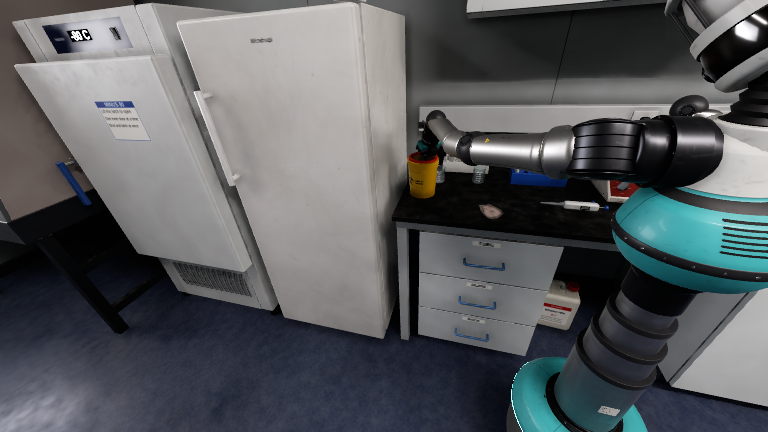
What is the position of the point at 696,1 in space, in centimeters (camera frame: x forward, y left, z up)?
(40.7, -45.6, 31.3)

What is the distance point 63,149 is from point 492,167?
80.38 inches

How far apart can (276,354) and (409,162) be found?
1201 millimetres

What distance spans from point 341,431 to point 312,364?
0.342 m

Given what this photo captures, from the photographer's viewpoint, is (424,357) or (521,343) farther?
(424,357)

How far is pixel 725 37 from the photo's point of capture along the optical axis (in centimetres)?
38.0

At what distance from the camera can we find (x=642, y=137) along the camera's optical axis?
1.437 ft

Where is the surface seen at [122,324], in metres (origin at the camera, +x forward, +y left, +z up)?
(1.620, 1.519, -0.630)

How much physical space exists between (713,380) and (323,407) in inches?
61.02

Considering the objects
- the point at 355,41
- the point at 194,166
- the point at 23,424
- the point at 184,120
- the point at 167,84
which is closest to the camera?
the point at 355,41

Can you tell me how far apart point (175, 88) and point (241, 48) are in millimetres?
320

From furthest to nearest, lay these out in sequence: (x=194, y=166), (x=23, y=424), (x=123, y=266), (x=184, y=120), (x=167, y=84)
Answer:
(x=123, y=266), (x=23, y=424), (x=194, y=166), (x=184, y=120), (x=167, y=84)

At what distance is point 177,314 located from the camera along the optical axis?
5.647 feet

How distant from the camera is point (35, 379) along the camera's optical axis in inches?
55.67

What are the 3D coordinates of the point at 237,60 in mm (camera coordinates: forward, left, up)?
(879, 461, 490)

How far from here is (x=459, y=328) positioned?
4.263 ft

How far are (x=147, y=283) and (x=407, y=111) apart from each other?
74.47 inches

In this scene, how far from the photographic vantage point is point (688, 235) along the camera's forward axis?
1.413 feet

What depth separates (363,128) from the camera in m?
0.886

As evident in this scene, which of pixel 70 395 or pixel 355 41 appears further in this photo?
pixel 70 395

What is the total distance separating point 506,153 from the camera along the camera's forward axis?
0.612m

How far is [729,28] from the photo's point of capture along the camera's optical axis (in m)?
0.372

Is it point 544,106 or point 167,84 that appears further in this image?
point 544,106
